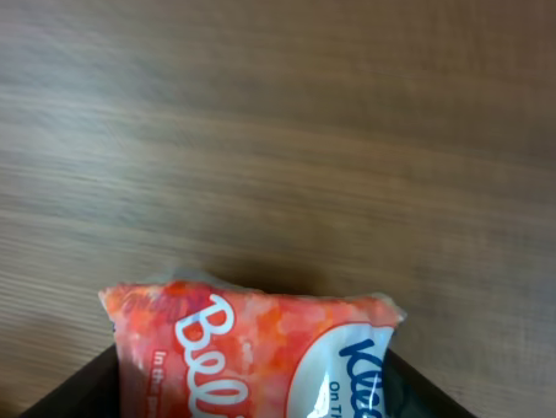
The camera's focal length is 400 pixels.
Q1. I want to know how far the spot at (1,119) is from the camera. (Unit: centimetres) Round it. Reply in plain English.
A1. The distance between the lens and the spot at (1,119) is 13 centimetres.

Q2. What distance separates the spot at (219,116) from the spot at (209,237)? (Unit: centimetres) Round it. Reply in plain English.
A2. The direct distance between the spot at (219,116) and the spot at (209,237) works out to 4 centimetres.

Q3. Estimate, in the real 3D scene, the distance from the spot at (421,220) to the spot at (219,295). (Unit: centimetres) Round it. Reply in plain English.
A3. Taking depth into account, the spot at (421,220) and the spot at (219,295) are 7 centimetres apart.

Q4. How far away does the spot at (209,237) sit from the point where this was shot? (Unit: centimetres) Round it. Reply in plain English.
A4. Along the camera's viewing axis, the spot at (209,237) is 13 centimetres out.

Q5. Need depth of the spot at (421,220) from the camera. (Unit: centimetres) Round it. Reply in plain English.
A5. The camera is separated from the spot at (421,220) by 12 centimetres.

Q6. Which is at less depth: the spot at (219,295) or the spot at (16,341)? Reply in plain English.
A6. Of the spot at (219,295) and the spot at (16,341), the one in front from the camera's view is the spot at (219,295).

